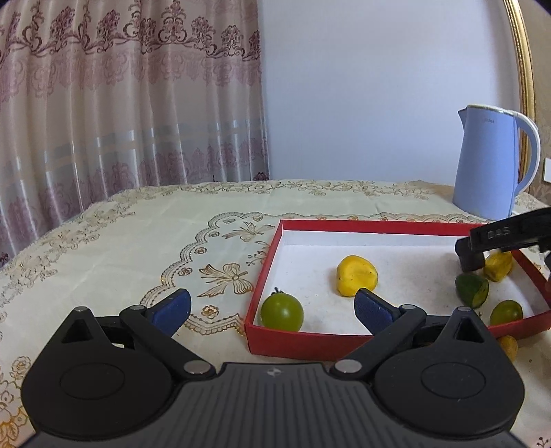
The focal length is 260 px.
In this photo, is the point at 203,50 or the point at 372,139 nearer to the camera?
the point at 203,50

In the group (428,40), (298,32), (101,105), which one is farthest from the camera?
(298,32)

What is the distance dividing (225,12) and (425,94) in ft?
3.361

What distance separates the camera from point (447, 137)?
3.023ft

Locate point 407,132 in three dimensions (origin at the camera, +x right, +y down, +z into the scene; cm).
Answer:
(61.2, -44.1, 101.2)

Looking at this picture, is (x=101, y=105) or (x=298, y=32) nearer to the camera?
(x=101, y=105)

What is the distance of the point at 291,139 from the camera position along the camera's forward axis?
50.48 inches

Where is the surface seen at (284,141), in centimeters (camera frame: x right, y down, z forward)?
(5.5, -46.0, 130.8)

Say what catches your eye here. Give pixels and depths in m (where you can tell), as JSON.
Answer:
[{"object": "shallow red tray", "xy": [295, 339], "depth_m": 0.163}, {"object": "small yellow fruit", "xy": [509, 347]}, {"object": "green tomato", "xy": [282, 313], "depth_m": 0.185}, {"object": "blue kettle", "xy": [488, 162], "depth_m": 0.367}]

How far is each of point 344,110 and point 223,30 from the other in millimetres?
721

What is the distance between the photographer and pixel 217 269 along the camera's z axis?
0.970 feet

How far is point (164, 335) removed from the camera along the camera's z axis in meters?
0.074

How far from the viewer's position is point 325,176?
1271mm

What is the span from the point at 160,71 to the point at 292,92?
2.174ft

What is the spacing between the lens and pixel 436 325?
79 millimetres

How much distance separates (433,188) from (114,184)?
39.63 inches

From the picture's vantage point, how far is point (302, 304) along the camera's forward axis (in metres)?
0.230

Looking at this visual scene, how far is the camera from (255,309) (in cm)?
19.6
